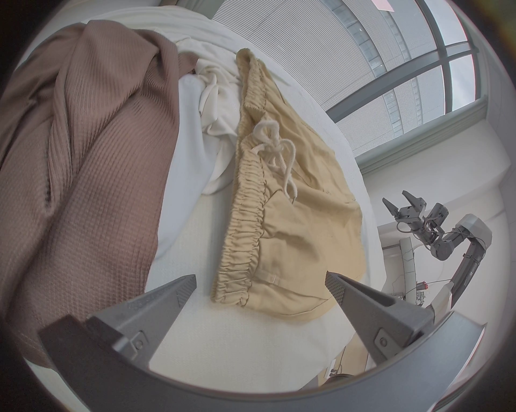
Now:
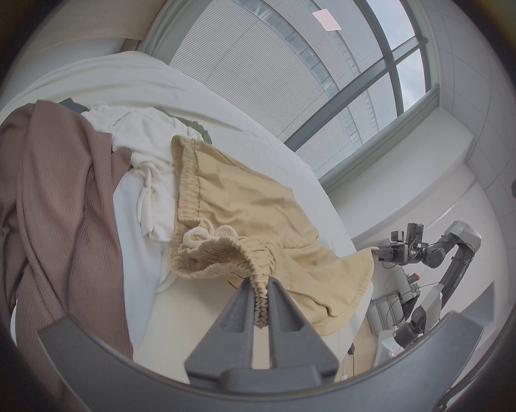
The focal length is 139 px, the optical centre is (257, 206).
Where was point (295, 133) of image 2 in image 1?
[336, 105]
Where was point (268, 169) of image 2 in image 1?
[313, 126]
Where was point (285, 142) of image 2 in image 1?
[326, 112]
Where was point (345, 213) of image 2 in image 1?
[373, 200]
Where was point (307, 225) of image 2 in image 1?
[345, 189]
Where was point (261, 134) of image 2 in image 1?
[305, 95]
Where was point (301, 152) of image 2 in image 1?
[340, 126]
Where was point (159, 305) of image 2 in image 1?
[202, 209]
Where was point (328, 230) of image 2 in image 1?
[360, 204]
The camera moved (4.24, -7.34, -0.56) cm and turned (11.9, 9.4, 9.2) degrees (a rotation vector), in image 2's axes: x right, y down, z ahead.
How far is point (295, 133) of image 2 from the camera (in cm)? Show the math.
Match in image 1: (336, 105)
Lens distortion: too large to triangulate
Depth by eye ≈ 136.4 cm
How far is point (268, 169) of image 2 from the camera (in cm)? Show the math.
Match in image 1: (313, 126)
Lens distortion: too large to triangulate
Depth by eye ≈ 52.5 cm
